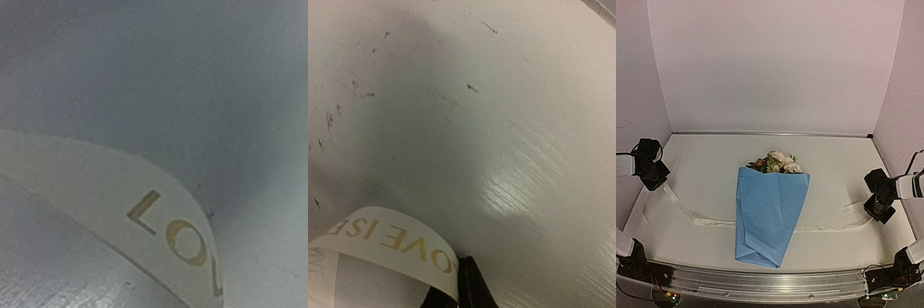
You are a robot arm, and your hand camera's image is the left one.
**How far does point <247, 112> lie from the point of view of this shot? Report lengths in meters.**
0.167 m

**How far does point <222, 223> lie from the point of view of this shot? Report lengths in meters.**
0.168 m

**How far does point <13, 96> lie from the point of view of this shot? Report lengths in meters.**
0.154 m

